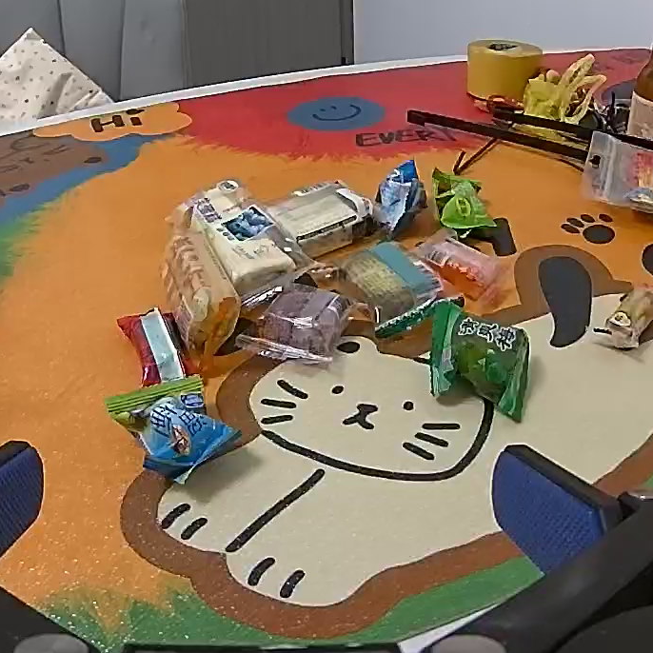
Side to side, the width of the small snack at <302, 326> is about 42 millimetres.
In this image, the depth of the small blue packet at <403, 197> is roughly 487 millimetres.
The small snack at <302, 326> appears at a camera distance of 379 millimetres.
